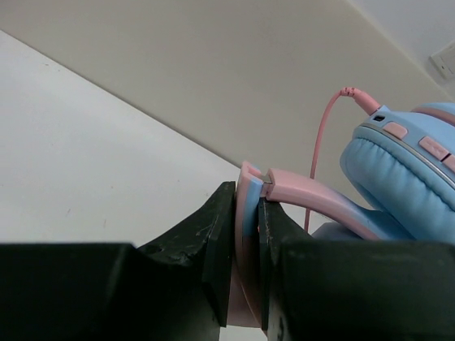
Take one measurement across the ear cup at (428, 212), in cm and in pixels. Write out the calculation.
Physical size ≈ 2.2 cm
Endpoints: (411, 234), (450, 186)
Size in pixels = sqrt((450 - 411)^2 + (234 - 186)^2) = 62 px
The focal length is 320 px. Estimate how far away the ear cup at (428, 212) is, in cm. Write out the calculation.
Depth = focal length * physical size / size in pixels = 320 * 2.2 / 62 = 11.4 cm
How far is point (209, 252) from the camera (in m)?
0.08
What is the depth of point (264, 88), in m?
0.74
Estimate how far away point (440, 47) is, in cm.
67.7
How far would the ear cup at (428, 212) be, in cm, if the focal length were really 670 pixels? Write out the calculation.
Depth = focal length * physical size / size in pixels = 670 * 2.2 / 62 = 23.8 cm
